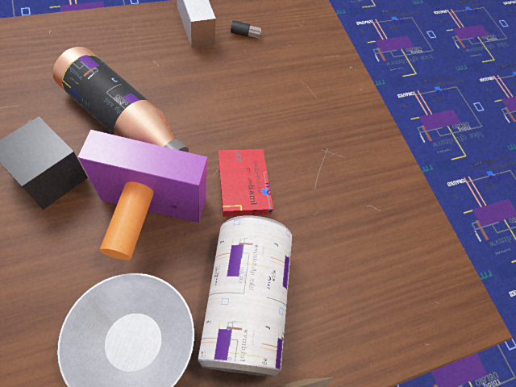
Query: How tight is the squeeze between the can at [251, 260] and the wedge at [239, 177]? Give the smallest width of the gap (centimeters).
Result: 2.2
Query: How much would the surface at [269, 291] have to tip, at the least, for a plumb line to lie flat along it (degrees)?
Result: 64
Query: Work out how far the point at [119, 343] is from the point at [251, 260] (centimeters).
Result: 13.6
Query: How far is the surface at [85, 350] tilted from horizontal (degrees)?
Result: 41
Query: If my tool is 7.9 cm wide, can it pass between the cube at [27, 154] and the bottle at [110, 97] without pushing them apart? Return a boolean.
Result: False
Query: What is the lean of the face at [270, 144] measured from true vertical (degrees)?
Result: 90
